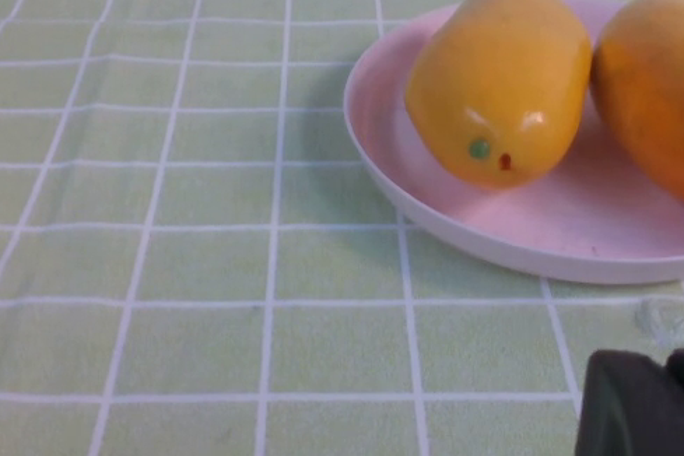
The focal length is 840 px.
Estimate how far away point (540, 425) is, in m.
0.255
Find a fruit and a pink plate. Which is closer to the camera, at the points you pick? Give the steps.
Fruit: at (495, 90), depth ≈ 29.0 cm
Pink plate: at (592, 223), depth ≈ 32.0 cm
Comparison: 29.0 < 32.0
Answer: fruit
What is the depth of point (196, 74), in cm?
40.6
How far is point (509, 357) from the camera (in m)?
0.274
